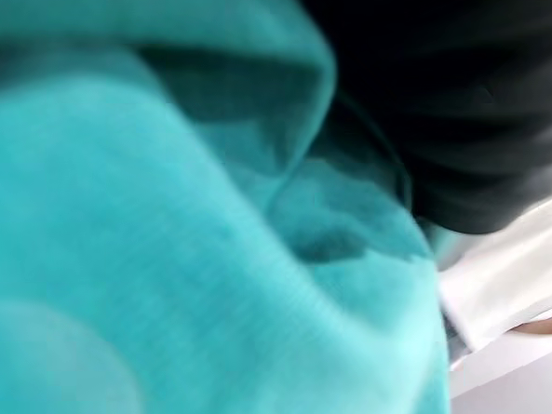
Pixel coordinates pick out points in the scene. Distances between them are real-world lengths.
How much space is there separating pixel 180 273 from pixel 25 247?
0.022 m

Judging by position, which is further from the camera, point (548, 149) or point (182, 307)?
point (548, 149)

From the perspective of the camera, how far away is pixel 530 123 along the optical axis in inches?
2.58

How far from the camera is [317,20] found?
0.067 meters

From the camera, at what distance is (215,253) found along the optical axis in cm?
5.0

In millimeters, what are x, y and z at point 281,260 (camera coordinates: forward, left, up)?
(55, -1, -11)

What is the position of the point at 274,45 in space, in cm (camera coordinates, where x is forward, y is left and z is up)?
(6.0, 0.0, 3.4)

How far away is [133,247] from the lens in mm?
47

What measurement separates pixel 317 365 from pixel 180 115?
0.056 meters

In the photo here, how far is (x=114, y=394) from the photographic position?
0.137 ft

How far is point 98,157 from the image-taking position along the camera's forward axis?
0.049 meters

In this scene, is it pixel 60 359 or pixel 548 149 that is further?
pixel 548 149

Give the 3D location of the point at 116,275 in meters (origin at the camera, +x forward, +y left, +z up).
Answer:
(0.046, 0.025, -0.011)

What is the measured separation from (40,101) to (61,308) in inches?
1.30

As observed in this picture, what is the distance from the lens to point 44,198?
1.79 inches

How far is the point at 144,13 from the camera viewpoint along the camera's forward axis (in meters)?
0.052

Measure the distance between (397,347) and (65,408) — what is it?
2.43 inches

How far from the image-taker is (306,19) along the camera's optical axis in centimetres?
6.2

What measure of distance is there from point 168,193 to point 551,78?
0.271 ft

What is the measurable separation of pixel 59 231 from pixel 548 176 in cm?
11.8

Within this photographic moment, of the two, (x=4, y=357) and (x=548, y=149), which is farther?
(x=548, y=149)
